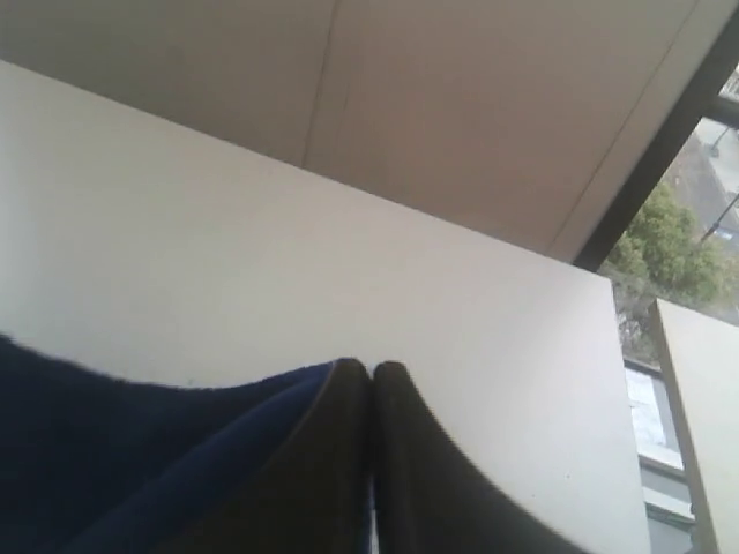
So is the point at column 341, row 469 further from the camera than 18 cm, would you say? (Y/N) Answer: N
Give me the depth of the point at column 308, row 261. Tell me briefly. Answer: Around 69.1 cm.
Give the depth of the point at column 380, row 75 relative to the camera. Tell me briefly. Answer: The point at column 380, row 75 sits about 103.2 cm away.
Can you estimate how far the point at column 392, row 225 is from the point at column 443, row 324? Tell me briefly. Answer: 18.3 cm or so.
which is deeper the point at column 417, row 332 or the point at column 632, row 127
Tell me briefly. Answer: I'd go with the point at column 632, row 127.
